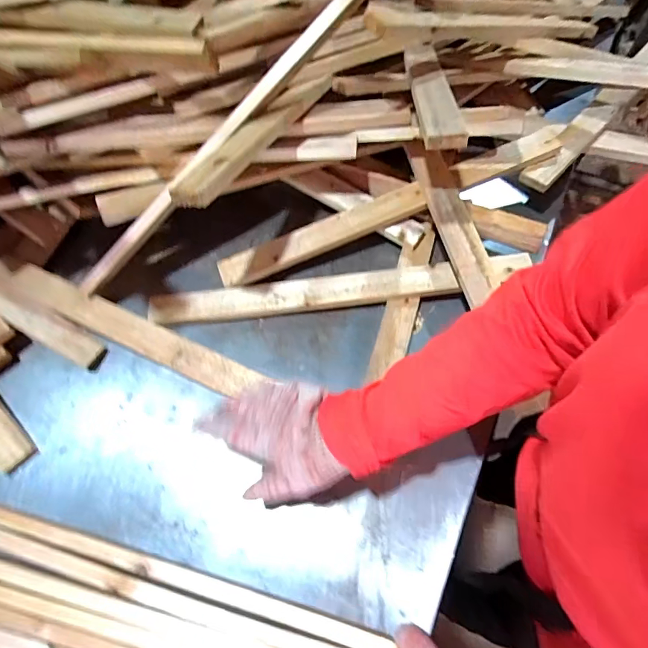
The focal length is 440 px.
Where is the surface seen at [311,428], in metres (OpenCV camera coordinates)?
(-0.012, 0.094, 0.394)

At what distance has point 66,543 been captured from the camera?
1.406 ft

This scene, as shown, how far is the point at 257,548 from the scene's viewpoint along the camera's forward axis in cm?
46.0

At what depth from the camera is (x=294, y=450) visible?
388 mm

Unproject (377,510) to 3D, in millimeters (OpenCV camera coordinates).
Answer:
(58, 201, 471)

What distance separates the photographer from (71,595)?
16.08 inches

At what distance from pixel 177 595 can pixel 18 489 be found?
0.22 meters

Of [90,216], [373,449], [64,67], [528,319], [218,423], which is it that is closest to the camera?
[528,319]

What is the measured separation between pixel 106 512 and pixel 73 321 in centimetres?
23.3

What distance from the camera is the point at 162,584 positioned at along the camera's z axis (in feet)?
1.35

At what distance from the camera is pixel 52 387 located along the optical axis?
538 mm

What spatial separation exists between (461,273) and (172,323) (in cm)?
36.4

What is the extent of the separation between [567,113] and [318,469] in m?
0.72

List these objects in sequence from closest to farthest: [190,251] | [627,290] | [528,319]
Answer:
[627,290]
[528,319]
[190,251]

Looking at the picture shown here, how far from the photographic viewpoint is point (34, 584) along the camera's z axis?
41.2cm

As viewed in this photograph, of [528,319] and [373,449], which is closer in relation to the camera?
[528,319]

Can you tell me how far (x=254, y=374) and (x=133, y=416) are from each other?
5.99 inches

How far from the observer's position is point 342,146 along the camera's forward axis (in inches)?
21.52

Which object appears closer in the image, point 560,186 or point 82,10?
point 82,10

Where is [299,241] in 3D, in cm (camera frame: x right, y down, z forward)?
(-3.2, -10.9, 57.7)

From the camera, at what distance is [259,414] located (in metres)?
0.41

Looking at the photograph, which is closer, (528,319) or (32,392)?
(528,319)

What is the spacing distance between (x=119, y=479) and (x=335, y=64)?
593mm
